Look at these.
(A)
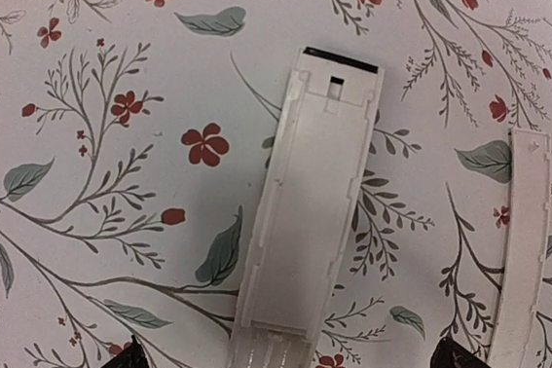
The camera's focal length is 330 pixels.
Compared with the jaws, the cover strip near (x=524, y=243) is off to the right.
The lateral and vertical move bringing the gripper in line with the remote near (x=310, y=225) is 0.6 cm right and 3.6 cm up.
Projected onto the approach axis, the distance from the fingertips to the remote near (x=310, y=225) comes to 2.3 cm.
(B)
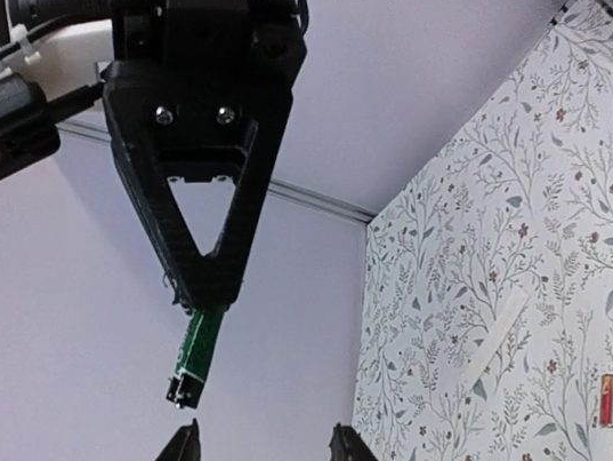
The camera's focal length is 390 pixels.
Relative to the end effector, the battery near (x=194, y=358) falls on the left.
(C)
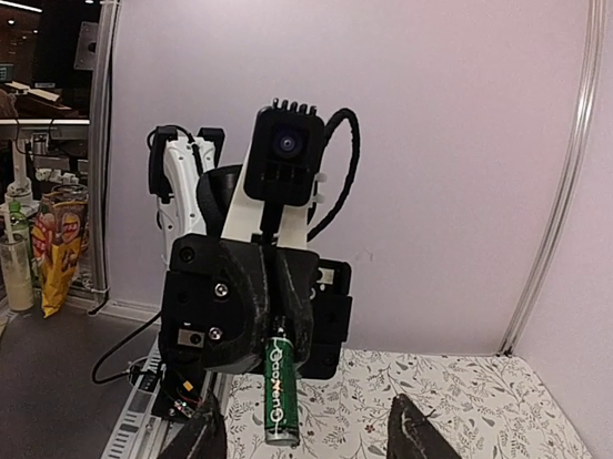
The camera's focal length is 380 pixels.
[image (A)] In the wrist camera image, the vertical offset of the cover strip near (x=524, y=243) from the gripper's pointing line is 0.9 cm up.
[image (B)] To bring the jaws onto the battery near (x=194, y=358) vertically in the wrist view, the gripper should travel 0.8 cm up.
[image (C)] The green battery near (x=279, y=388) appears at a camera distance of 10.6 cm.
